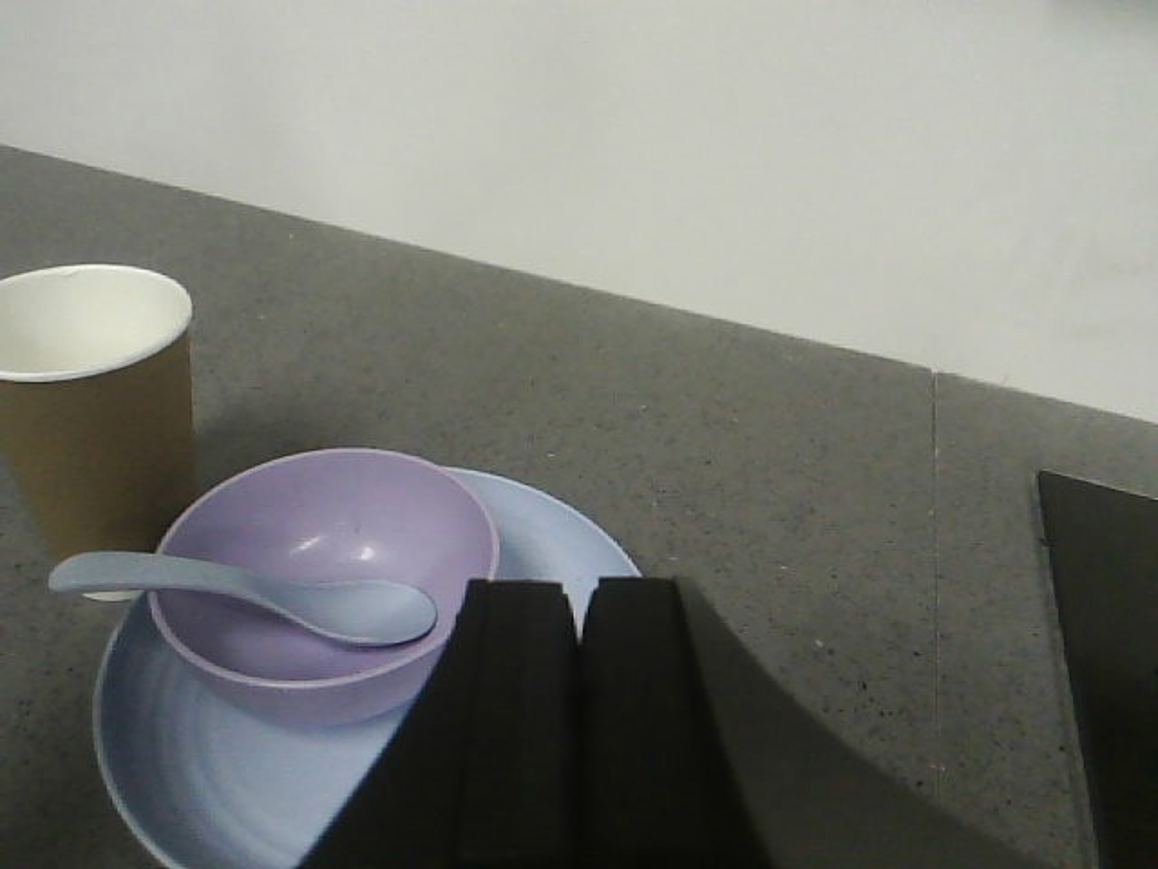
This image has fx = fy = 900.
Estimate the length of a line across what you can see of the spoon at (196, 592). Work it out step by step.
Real size ≈ 14.6 cm
Edge pixels: (49, 576), (434, 619)
Apparent size = sqrt((434 - 49)^2 + (619 - 576)^2) = 387 px
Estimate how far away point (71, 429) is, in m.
0.343
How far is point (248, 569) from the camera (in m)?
0.386
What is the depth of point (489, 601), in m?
0.107
